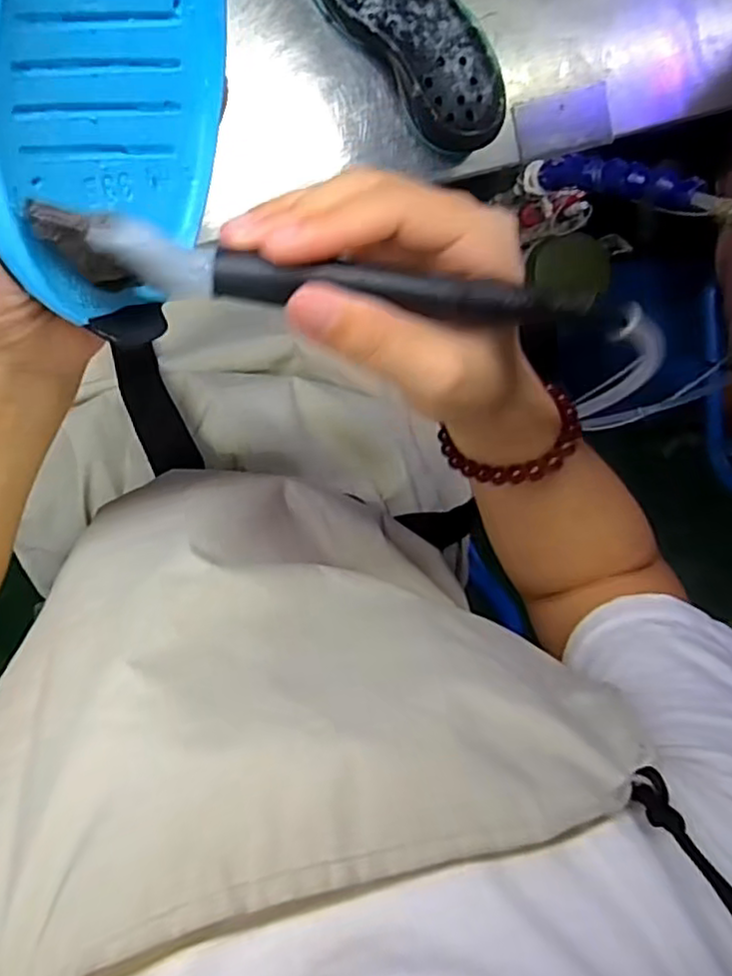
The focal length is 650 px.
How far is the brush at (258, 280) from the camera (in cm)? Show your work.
Edges: (36, 234), (628, 334)
Actual span across the line of sight ≈ 17.5 cm
Span in the image = √((628 - 36)² + (334 - 234)²) = 600 px
Distance = focal length × actual span / span in the image = 650 × 17.5 / 600 = 19.0 cm
